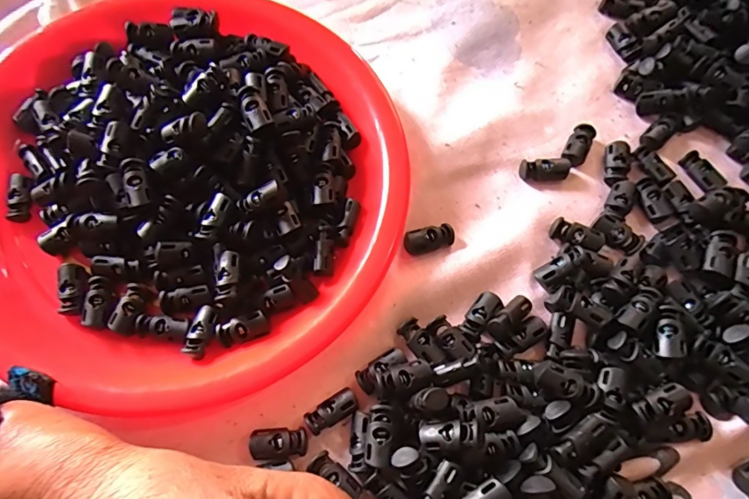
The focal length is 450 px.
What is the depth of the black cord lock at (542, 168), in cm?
27.2
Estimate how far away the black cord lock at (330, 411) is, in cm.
22.2
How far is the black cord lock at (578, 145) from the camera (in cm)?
27.8
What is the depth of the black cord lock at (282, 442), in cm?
21.8
